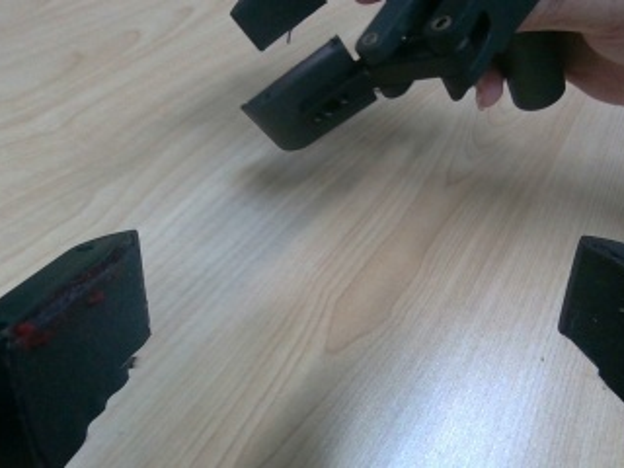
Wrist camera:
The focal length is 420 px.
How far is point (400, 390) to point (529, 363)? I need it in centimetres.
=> 6.5
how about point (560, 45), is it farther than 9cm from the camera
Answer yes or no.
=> Yes
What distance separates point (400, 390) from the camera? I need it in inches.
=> 6.8
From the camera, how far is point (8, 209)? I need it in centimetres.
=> 18.8
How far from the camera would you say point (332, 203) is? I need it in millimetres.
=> 224
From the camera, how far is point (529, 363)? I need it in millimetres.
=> 189
